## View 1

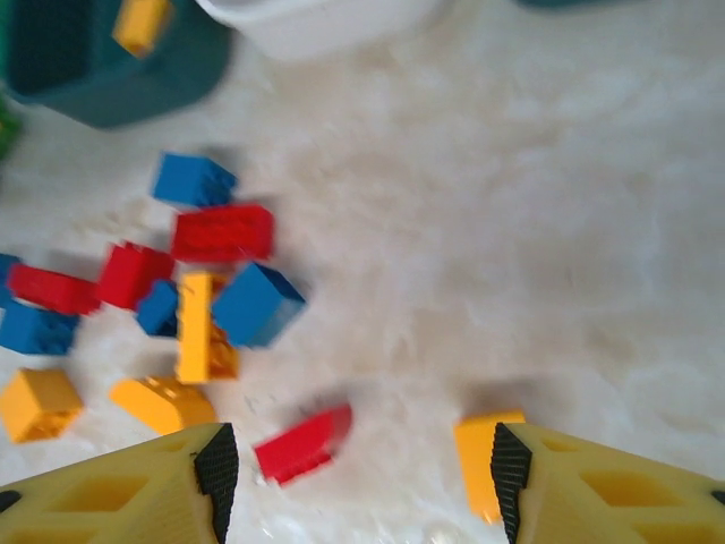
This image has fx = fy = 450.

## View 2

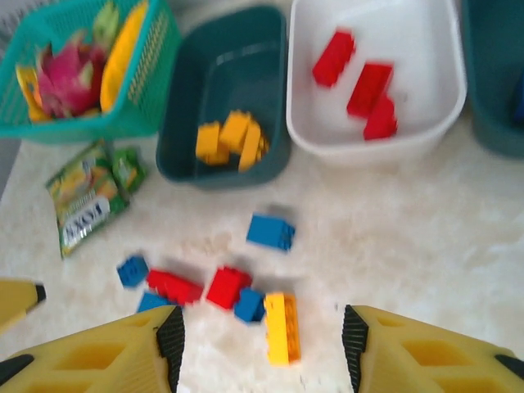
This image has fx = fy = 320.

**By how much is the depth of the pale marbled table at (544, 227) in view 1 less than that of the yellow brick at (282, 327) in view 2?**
0.070 metres.

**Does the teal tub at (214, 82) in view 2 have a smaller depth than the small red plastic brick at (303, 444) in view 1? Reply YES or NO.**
NO.

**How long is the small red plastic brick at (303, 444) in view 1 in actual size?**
Approx. 0.053 metres.

